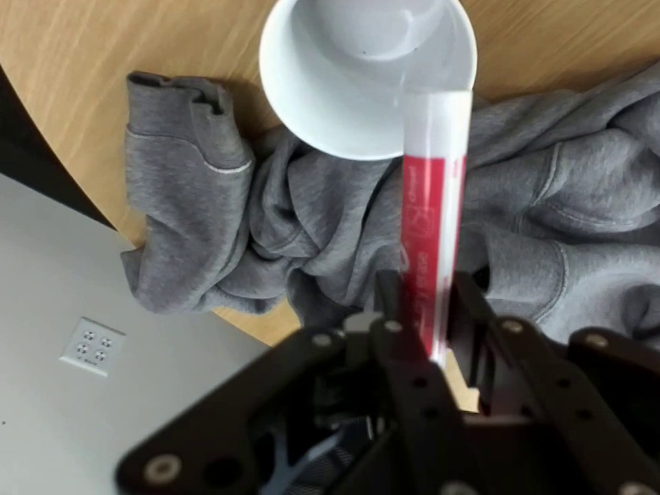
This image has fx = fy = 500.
Depth check: is the white four-socket power outlet at pixel (93,345) in front of the red dry-erase marker at pixel (433,212) from the camera's point of view? Write 1 for yes and 0 for no.
0
Depth check: is the spot at (430,57) in front of the spot at (219,394) from the camera's point of view? Write 1 for yes and 0 for no.
0
Depth check: is the spot at (525,91) in front of the spot at (555,400) from the camera's point of view? Write 1 for yes and 0 for no.
0
Depth check: is the spot at (66,462) in front of the spot at (60,45) from the camera's point of view? Write 1 for yes and 0 for no.
0
Between the red dry-erase marker at pixel (433,212) and the spot at (66,462), how far is it (millimeters)? Reply in plain English.
I'd say 1370 mm.
